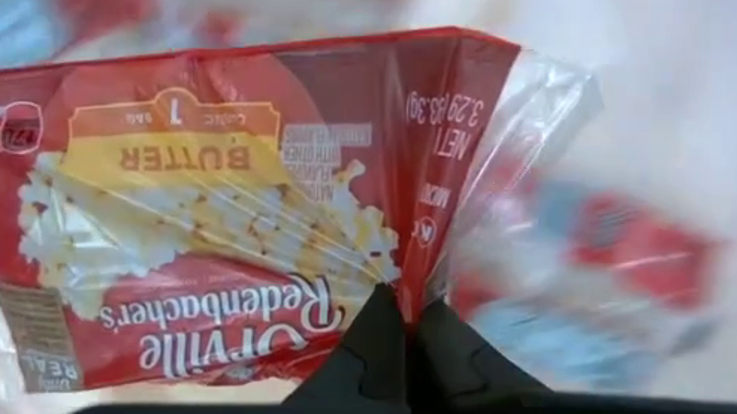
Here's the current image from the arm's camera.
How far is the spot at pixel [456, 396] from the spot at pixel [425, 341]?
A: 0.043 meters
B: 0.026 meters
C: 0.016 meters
C
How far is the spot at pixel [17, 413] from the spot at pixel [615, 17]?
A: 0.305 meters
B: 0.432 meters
B
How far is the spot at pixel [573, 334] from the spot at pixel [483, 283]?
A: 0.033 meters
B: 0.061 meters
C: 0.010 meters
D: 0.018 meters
B
